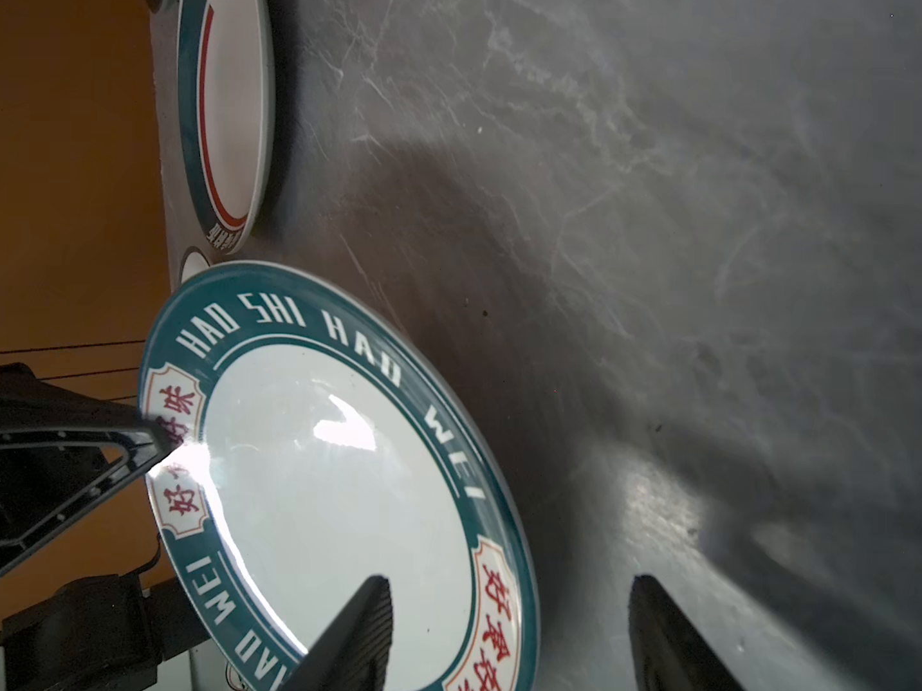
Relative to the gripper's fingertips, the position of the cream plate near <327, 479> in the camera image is higher.
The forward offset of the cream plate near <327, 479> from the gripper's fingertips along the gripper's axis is 2.6 in.
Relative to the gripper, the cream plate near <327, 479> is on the left.
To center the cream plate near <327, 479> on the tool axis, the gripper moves 2.6 in to the left and 1.1 in down.
